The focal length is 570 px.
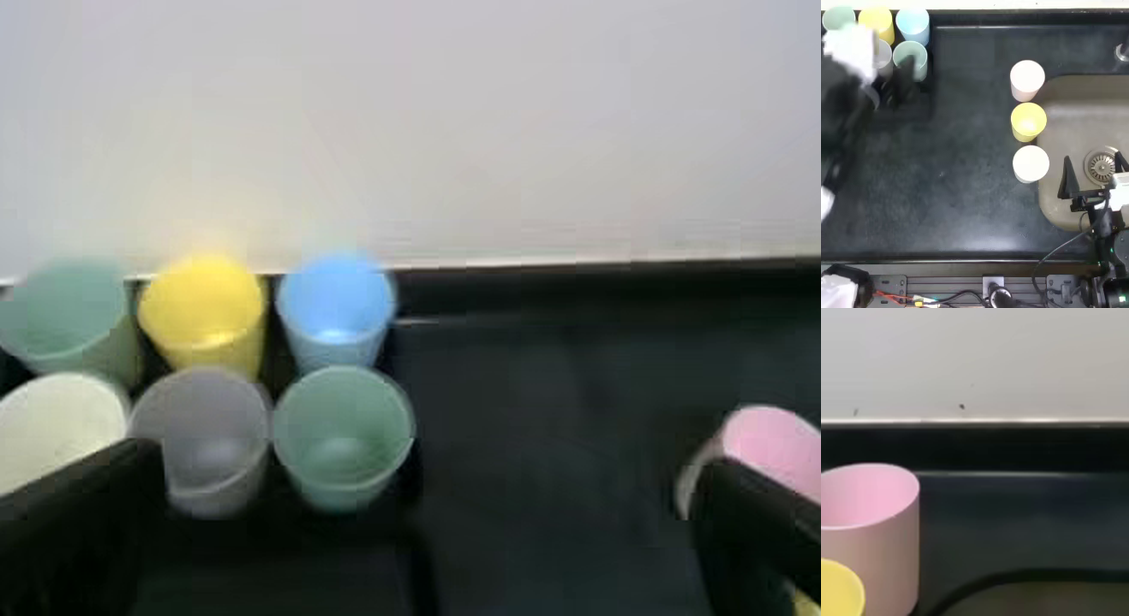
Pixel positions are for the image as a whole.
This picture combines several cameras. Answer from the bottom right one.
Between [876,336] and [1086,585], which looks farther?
[876,336]

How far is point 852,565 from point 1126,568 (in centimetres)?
17.2

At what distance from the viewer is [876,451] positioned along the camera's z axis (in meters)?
0.51

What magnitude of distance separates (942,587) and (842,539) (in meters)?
0.09

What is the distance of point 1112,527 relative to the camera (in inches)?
15.86

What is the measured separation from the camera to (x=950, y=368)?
0.49 m

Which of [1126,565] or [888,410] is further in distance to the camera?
[888,410]

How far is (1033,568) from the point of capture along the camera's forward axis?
0.37 meters

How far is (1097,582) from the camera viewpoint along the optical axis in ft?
1.16

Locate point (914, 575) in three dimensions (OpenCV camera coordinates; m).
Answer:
(-0.036, 0.068, 0.334)

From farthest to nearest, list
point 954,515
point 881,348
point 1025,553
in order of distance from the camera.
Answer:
point 881,348 → point 954,515 → point 1025,553

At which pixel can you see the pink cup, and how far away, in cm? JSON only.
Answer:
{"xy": [856, 537], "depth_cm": 29.6}

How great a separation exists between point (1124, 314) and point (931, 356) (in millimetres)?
162

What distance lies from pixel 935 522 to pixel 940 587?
0.259 ft

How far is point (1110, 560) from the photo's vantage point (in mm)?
369

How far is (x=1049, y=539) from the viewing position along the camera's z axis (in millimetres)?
395

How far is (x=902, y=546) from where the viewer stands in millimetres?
314

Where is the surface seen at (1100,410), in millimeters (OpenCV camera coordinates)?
(108, -44, 486)
